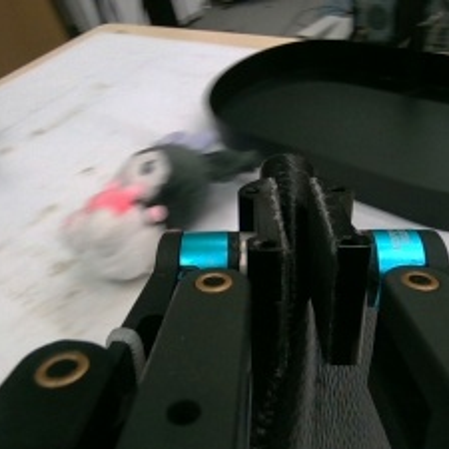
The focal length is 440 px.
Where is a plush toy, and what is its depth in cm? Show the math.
Position in the image: (150, 202)
Endpoints: (88, 265), (202, 153)
Span in the image = sqrt((202 - 88)^2 + (265 - 153)^2) = 160 px
Real span: about 9.9 cm
Depth = focal length * real span / span in the image = 440 * 9.9 / 160 = 27.2 cm
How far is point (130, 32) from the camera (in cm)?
63.8
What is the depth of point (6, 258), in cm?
31.8
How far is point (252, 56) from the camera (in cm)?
40.8
